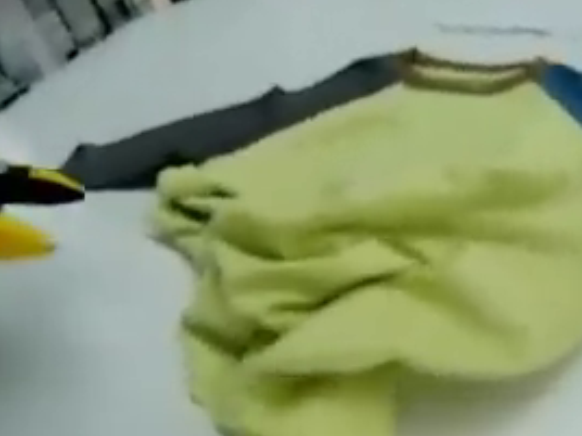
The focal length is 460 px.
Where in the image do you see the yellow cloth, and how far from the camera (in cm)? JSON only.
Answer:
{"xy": [415, 259], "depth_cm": 20.5}

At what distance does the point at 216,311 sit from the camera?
0.235m

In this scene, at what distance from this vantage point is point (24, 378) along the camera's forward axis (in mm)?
272

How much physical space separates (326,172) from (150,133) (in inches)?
11.66

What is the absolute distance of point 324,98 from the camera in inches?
15.44

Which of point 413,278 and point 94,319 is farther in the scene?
point 94,319

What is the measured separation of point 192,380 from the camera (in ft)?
0.721

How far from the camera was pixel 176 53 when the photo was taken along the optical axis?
0.796 m

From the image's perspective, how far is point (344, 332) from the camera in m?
0.177

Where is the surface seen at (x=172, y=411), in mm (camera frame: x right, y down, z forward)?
(-59, 98, 211)

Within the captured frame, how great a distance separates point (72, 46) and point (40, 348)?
5.548 meters

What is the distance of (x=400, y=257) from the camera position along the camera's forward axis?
0.677 feet

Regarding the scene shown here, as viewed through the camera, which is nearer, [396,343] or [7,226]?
[396,343]

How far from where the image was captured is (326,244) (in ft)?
0.729

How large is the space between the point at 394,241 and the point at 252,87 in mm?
326

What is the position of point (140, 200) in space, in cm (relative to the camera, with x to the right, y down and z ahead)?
(-13.4, -1.6, 39.0)

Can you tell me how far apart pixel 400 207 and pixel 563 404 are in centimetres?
11.7
